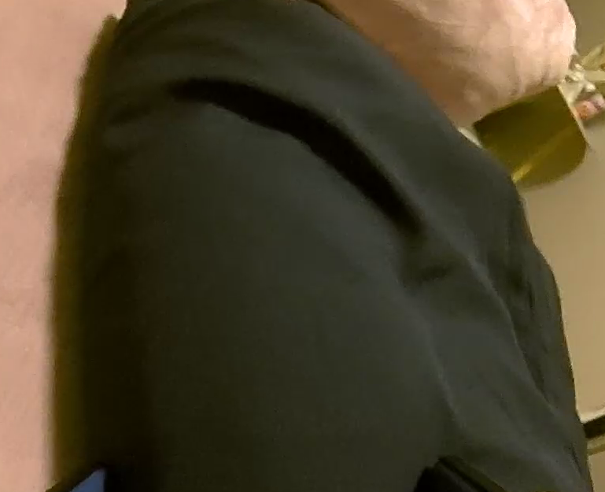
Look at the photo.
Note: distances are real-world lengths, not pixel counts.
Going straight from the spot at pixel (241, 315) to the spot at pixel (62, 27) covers 6.8 inches.
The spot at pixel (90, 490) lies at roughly 4.4 inches from the camera.
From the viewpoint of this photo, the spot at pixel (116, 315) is 5.9 inches away.
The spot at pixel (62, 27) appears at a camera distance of 9.2 inches.
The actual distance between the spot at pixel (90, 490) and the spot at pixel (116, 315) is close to 2.0 inches.
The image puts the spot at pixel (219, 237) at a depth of 6.3 inches.
